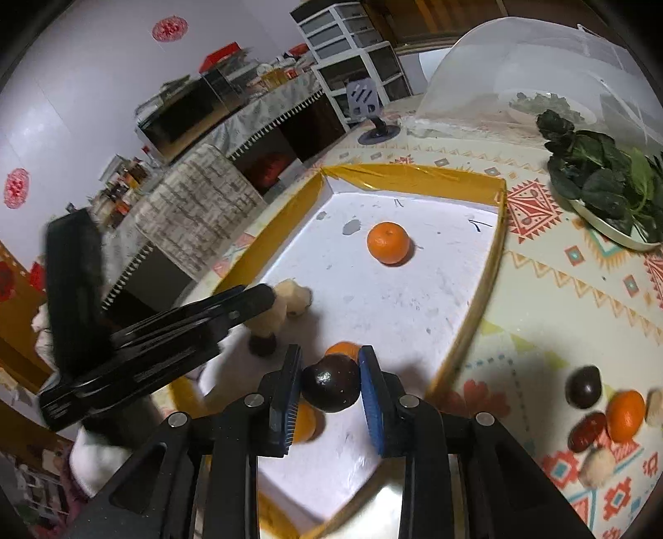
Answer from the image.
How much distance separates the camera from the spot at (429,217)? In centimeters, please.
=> I'd say 23.4 cm.
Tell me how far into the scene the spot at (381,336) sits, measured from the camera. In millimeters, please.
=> Roughly 189 mm.
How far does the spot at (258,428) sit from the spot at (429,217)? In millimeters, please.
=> The distance is about 235 mm.
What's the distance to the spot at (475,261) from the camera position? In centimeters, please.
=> Estimated at 18.5 cm.
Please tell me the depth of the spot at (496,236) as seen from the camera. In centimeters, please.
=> Looks like 14.2 cm.
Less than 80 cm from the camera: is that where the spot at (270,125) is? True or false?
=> False
